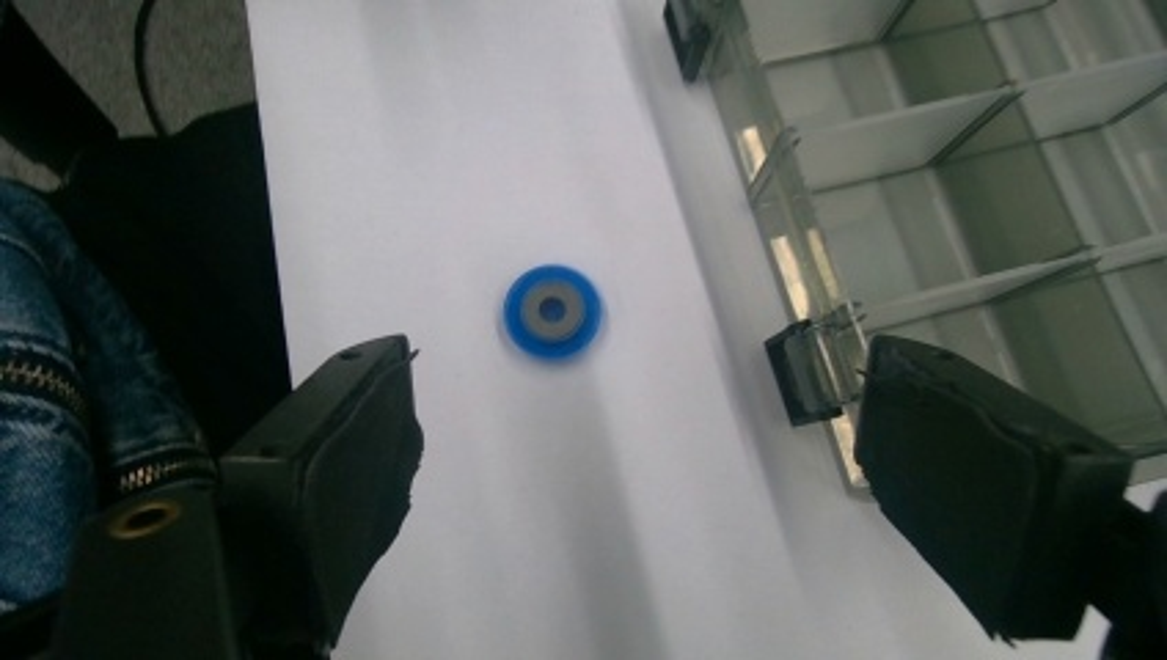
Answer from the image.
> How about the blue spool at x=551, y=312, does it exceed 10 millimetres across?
yes
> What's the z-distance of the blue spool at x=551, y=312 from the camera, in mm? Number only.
179
